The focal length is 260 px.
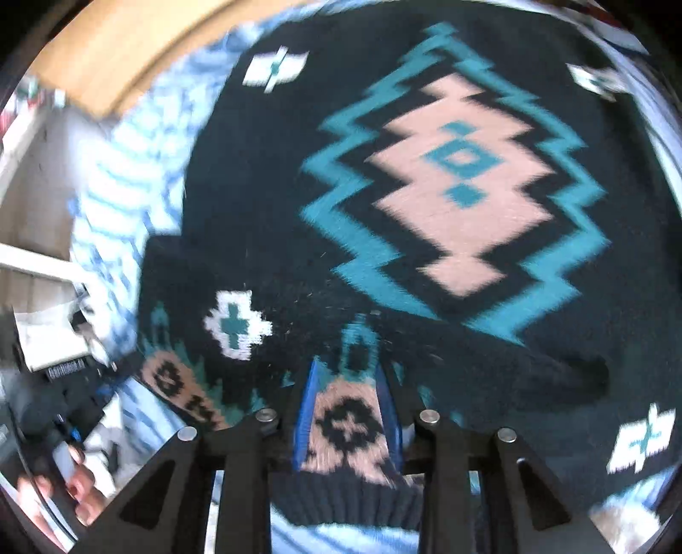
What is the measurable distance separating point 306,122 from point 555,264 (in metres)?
0.212

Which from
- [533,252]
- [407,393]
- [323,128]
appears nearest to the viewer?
[407,393]

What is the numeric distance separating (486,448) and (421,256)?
114mm

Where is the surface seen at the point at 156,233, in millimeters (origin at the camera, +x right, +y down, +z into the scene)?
(-198, -64, 223)

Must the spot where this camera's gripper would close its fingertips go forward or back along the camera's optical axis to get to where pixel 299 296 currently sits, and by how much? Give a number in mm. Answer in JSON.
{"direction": "forward", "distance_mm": 45}

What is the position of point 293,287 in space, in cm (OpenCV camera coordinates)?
(-3.3, -0.5, 17.5)

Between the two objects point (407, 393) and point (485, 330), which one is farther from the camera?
point (485, 330)

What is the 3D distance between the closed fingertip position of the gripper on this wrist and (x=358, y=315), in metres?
0.042

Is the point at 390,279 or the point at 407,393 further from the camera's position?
the point at 390,279

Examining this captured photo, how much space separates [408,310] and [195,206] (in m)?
0.208

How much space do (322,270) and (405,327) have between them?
0.211 ft

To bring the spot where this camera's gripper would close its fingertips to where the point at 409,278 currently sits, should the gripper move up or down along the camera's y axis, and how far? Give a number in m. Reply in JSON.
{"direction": "up", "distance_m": 0.046}

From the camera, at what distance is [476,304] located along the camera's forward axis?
0.143 meters

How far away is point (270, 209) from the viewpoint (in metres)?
0.185

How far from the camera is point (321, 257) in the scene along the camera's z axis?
17.2cm

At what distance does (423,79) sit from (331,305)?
0.642 feet

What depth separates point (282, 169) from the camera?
0.185m

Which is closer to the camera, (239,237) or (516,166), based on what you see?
(516,166)

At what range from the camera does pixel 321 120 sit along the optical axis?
17.8cm

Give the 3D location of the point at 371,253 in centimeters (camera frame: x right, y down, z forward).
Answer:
(1.8, -2.5, 16.2)

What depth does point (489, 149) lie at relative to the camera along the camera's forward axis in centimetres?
13.7

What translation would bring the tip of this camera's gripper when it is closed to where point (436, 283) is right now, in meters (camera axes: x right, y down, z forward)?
(0.055, -0.043, 0.020)

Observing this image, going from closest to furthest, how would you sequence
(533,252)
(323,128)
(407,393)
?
1. (407,393)
2. (533,252)
3. (323,128)

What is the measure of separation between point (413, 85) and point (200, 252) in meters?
0.226

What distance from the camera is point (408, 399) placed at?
8.7 centimetres

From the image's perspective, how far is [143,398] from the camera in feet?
0.694

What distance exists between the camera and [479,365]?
0.466ft
